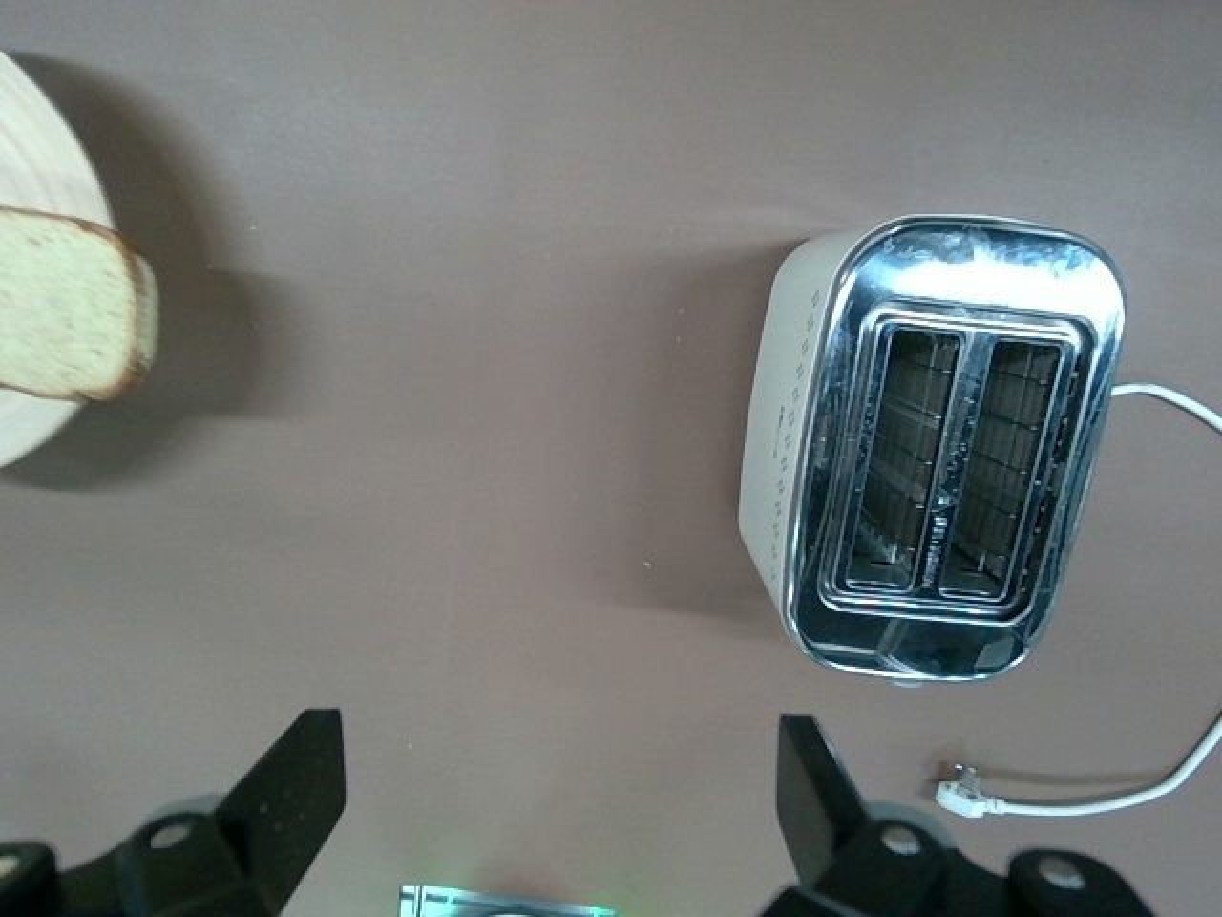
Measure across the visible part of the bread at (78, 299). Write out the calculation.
Actual size ~ 11.3 cm
Opposite edges: (78, 220), (78, 398)
Size in the image = 398 - 220 = 178 px
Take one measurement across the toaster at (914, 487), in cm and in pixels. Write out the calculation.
Actual size ~ 24.5 cm
Opposite edges: (882, 674), (962, 217)
Size in the image = sqrt((962 - 882)**2 + (674 - 217)**2) = 464 px
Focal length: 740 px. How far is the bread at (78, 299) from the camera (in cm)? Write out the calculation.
Depth = focal length * actual size / size in the image = 740 * 11.3 / 178 = 47.0 cm
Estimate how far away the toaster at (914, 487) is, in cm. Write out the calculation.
Depth = focal length * actual size / size in the image = 740 * 24.5 / 464 = 39.1 cm
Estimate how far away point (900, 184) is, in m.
0.522
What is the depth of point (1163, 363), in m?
0.549
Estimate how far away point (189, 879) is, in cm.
9.6
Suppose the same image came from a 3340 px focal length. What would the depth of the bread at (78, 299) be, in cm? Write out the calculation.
Depth = focal length * actual size / size in the image = 3340 * 11.3 / 178 = 212.0 cm
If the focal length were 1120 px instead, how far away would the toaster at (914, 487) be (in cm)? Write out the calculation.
Depth = focal length * actual size / size in the image = 1120 * 24.5 / 464 = 59.1 cm
